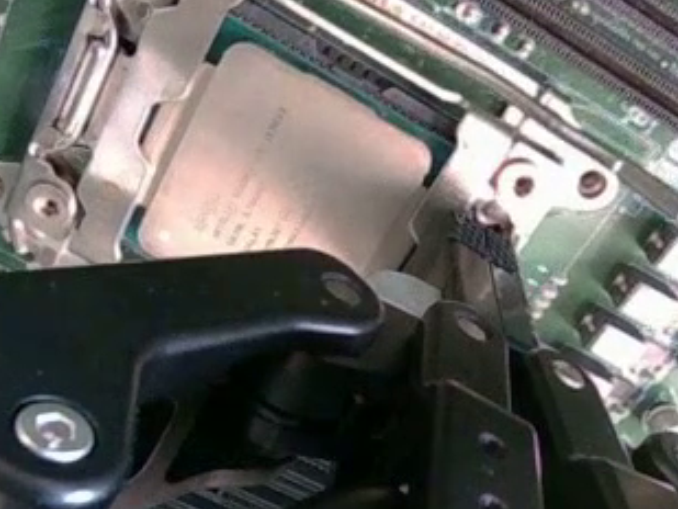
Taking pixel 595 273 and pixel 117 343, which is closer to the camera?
pixel 117 343

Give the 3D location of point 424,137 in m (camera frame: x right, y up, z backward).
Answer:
(0.015, 0.020, -0.148)

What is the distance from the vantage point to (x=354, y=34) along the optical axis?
0.144m

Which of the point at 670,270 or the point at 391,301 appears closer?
the point at 391,301

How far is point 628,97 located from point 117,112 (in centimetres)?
8.5

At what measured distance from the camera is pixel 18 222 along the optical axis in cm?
16.1

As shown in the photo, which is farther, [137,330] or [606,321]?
[606,321]

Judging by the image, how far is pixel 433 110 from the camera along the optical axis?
0.147m

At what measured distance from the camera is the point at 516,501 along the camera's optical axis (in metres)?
0.085

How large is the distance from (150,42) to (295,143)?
0.027 metres

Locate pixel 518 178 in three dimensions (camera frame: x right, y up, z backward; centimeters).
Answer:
(3.1, 1.3, -14.9)

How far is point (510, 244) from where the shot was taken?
149 millimetres

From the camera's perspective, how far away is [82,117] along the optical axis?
0.149 meters

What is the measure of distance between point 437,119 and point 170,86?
4.4 centimetres

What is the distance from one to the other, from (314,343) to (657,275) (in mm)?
80

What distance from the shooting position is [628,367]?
0.162m

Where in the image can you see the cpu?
(268, 170)

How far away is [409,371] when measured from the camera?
0.114 metres
